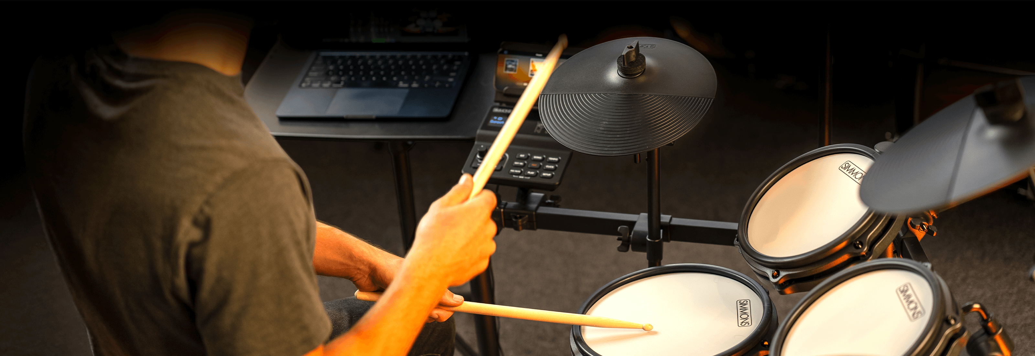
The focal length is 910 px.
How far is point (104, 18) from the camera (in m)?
0.803
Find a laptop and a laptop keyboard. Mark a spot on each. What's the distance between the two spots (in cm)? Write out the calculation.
Laptop: pixel (376, 86), depth: about 148.3 cm
Laptop keyboard: pixel (385, 71), depth: about 151.5 cm
Offset in the image plane: about 3.1 cm
Depth offset = 151.5 - 148.3 = 3.2 cm
Straight-line distance = sqrt(offset in the image plane^2 + depth offset^2) = sqrt(3.1^2 + 3.2^2) = 4.5 cm
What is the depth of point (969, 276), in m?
1.681
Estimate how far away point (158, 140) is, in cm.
77.0
